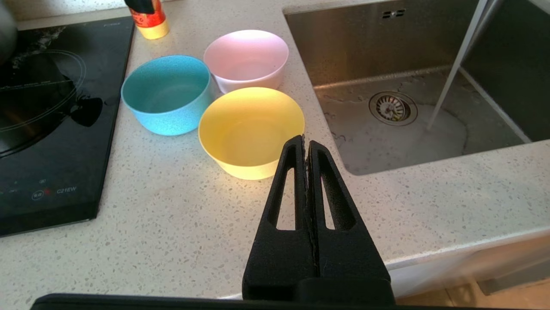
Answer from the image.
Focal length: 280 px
1. Where along the depth axis is the yellow bowl near (x=252, y=129), counting from the camera? Answer in mm.
360 mm
2. Where along the depth axis is the spot at (x=120, y=108), counting from the camera? Answer in mm.
404 mm
3. Where along the depth axis is the spot at (x=19, y=208), counting from the camera? Answer in mm.
314 mm
4. Where along the depth axis is the spot at (x=96, y=94), counting from the camera? Answer in mm.
423 mm
5. Where along the depth axis is the spot at (x=222, y=130), counting from the camera? Answer in mm.
351 mm
6. Where along the depth axis is the spot at (x=346, y=117), counting from the camera? Answer in mm.
655 mm
7. How far is the spot at (x=22, y=294) from me, looking through this camera? Answer in mm.
268 mm
